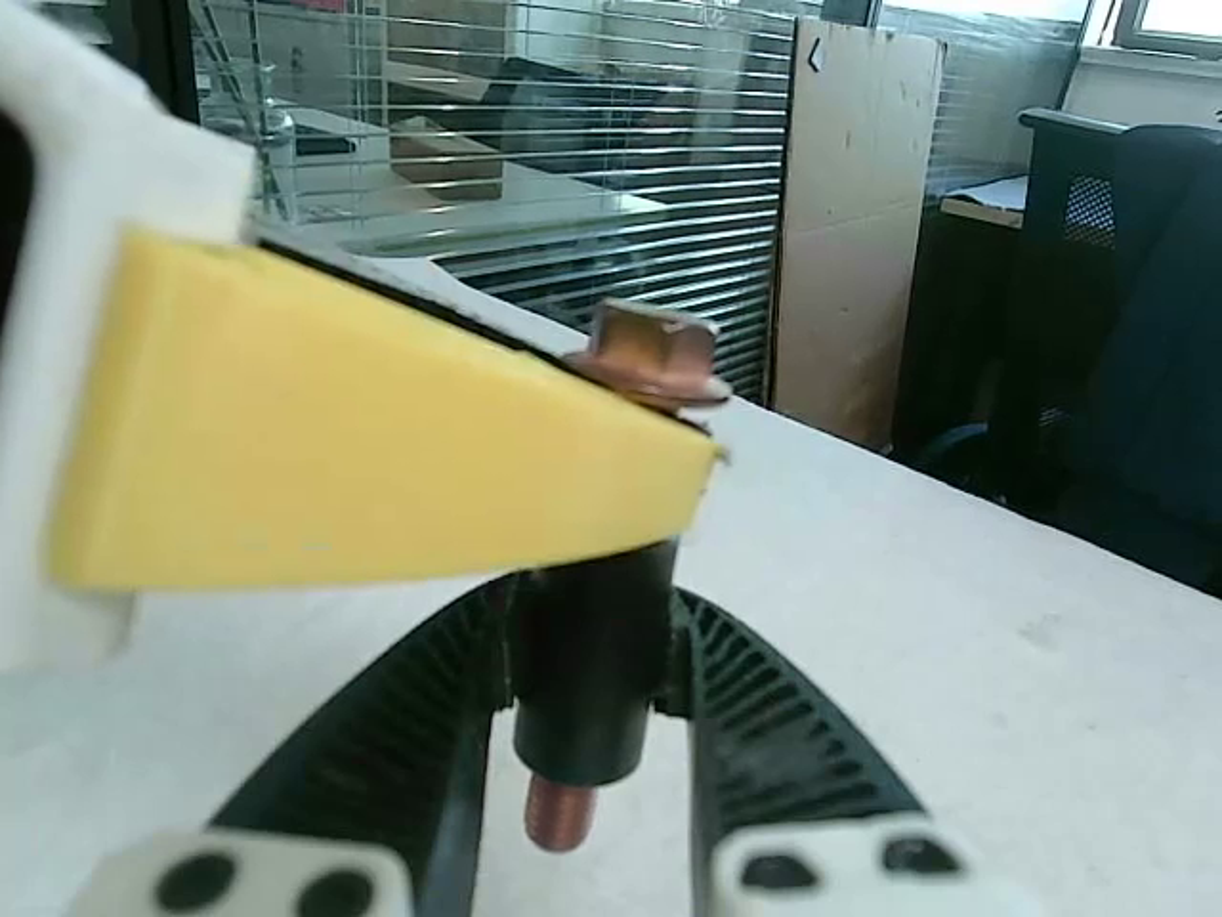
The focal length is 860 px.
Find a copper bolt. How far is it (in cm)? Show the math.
Location: (558, 810)
Opposite edges: (526, 808), (591, 824)
Size in pixels = √((591 - 526)² + (824 - 808)²) = 67 px
True size ≈ 1.1 cm
Distance from the camera = focal length · true size / size in pixels = 860 · 1.1 / 67 = 14.1 cm
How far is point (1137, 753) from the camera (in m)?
0.299
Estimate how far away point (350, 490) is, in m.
0.075
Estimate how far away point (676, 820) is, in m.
0.257
